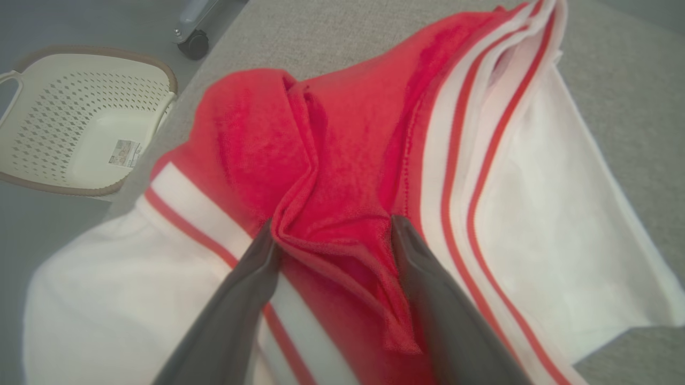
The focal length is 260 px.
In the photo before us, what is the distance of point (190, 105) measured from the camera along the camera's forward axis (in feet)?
0.53

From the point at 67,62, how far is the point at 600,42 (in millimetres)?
746

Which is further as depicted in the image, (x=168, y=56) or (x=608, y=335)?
(x=168, y=56)

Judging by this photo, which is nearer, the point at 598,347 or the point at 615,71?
the point at 598,347

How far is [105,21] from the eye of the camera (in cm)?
69.4

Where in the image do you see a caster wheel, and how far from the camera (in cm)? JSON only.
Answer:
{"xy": [194, 44], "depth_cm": 56.9}

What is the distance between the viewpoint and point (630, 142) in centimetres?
14.3

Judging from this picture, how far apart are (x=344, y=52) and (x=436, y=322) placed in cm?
15.5

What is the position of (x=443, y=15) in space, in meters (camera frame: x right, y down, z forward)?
(0.071, -0.118, 0.177)

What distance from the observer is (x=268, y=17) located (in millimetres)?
184

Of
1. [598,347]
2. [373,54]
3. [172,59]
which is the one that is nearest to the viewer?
[598,347]

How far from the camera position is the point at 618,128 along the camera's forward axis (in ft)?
0.48

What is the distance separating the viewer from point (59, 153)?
0.48 m

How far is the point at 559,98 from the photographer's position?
0.15 meters

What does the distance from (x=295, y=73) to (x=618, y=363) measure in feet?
0.70

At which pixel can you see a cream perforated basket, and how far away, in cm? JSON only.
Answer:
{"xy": [80, 139], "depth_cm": 50.8}

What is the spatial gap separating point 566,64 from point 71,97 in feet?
2.44

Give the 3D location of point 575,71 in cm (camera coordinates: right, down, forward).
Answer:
(15.2, -7.5, 16.3)

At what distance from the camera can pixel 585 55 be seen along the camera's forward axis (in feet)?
0.56
